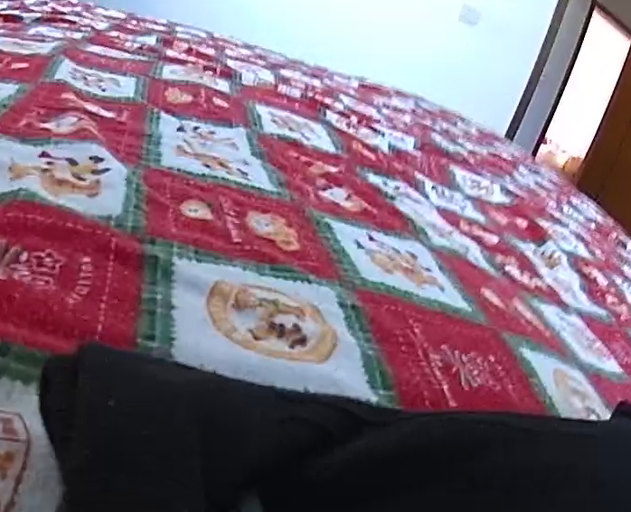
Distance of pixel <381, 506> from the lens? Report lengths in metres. 0.122
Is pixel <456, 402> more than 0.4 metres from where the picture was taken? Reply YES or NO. NO
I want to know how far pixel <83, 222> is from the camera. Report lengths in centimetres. 21.2
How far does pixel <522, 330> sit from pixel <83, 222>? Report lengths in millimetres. 255
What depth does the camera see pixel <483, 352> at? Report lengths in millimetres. 267
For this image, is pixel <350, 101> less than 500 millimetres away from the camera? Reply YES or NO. NO
